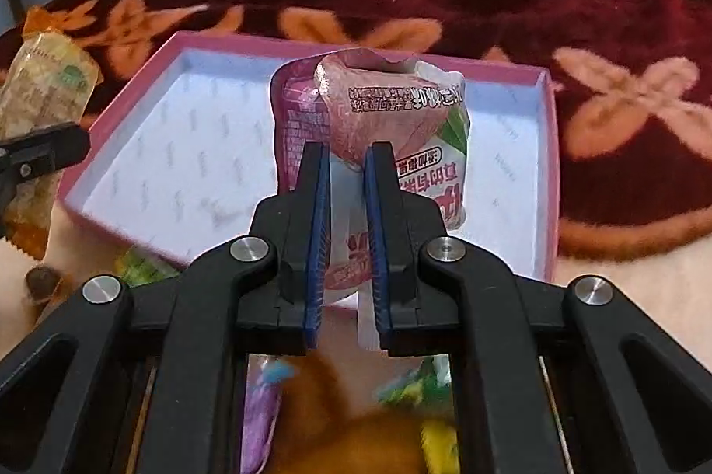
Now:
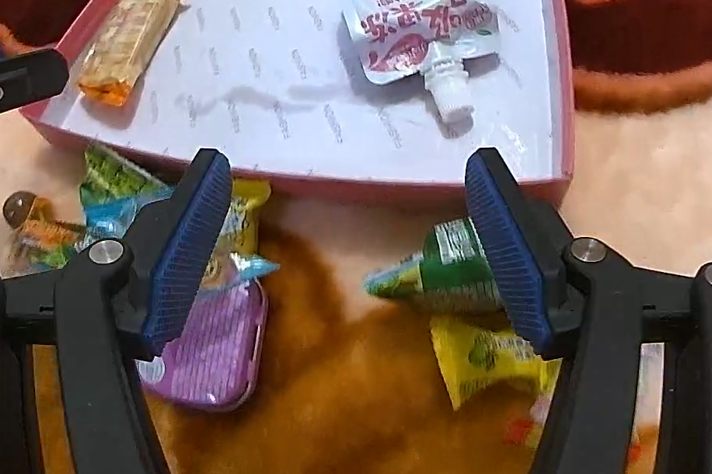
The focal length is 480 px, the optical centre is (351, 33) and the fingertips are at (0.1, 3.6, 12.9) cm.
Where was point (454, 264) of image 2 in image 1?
[448, 385]
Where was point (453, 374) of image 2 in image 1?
[436, 466]
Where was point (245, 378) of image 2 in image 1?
[261, 457]
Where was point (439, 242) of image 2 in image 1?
[436, 367]
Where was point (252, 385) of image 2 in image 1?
[265, 463]
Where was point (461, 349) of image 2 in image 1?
[443, 446]
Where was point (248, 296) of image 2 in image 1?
[266, 394]
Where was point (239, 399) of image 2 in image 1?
[255, 472]
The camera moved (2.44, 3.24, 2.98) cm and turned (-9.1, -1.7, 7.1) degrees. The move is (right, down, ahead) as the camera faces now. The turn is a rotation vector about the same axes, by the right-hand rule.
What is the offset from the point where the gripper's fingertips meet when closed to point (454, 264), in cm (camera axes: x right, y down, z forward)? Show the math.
In image 1: (448, 385)
Lens distortion: too large to triangulate
Depth by eye ≈ 12.9 cm
Right of the camera ≈ 3.1 cm
Down from the camera ≈ 6.9 cm
From the fingertips = (right, down, depth) - fingertips = (3.1, 6.9, 12.9) - (0.1, 3.6, 12.9) = (3.0, 3.3, 0.0) cm
Would closing now pinch that exact spot? no
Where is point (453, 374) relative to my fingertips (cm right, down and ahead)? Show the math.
In image 1: (436, 466)
Lens distortion: too large to triangulate
Depth by eye ≈ 12.2 cm
Right of the camera ≈ 3.2 cm
Down from the camera ≈ 10.9 cm
From the fingertips = (right, down, depth) - fingertips = (3.2, 10.9, 12.2) - (0.1, 3.6, 12.9) = (3.1, 7.3, -0.7) cm
Would closing now pinch that exact spot? no
